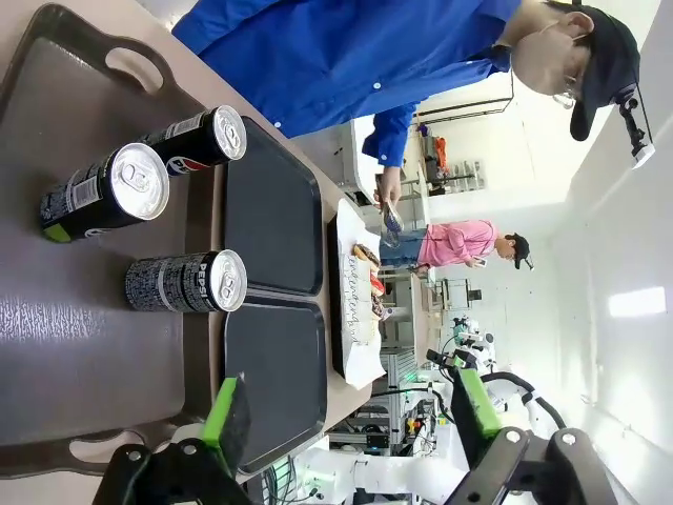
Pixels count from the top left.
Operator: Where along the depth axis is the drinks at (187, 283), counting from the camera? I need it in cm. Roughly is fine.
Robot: about 29 centimetres
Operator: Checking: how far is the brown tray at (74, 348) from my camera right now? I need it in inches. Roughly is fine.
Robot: about 11 inches
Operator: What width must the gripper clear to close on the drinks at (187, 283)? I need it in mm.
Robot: about 49 millimetres
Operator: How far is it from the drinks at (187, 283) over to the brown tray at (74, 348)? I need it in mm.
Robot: about 122 millimetres
